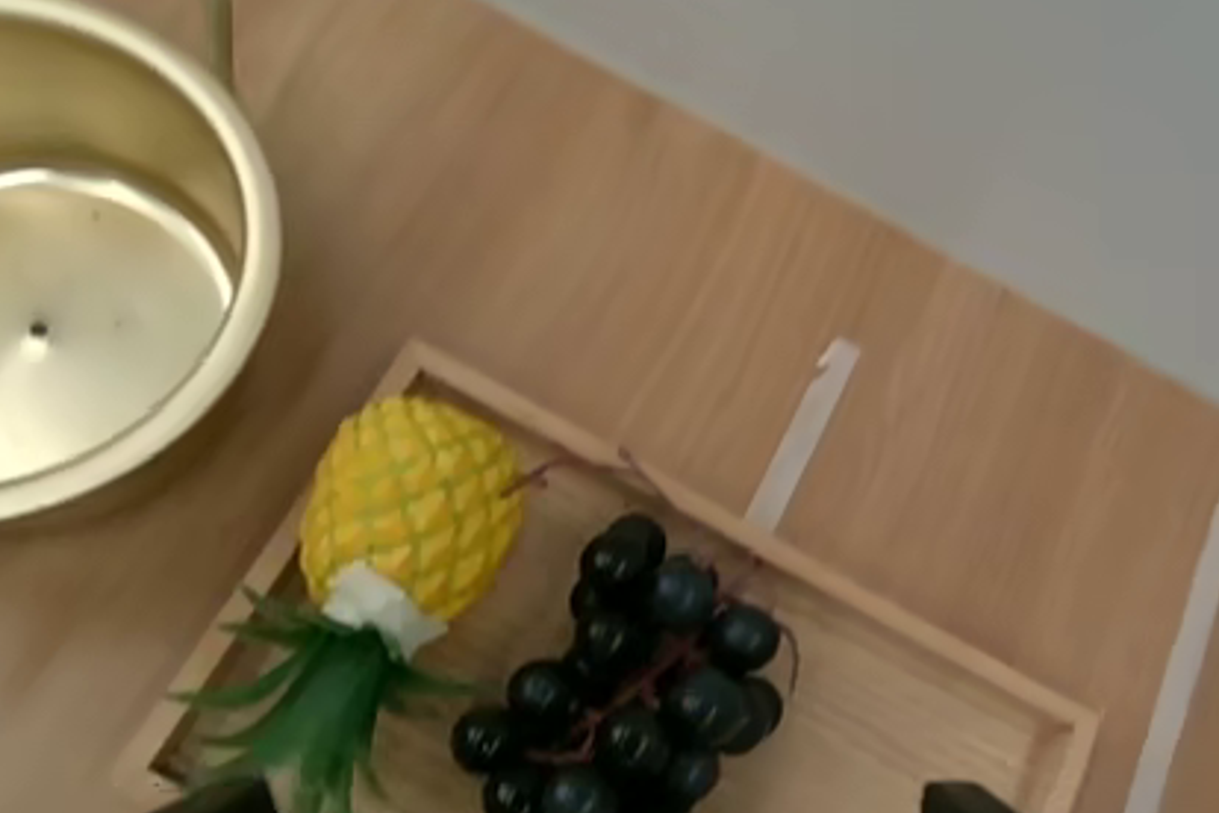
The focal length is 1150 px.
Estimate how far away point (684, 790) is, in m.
0.32
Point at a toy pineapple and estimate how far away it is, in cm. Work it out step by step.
Position in the image: (413, 511)
Edge pixels: (280, 771), (483, 422)
Size in the image = √((483 − 280)² + (771 − 422)²) = 404 px
Actual size ≈ 10.9 cm
Depth = focal length × actual size ÷ size in the image = 1150 × 10.9 ÷ 404 = 31.0 cm
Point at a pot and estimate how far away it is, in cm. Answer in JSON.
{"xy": [33, 207], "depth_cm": 37.5}
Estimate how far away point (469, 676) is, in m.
0.35
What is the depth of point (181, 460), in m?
0.35
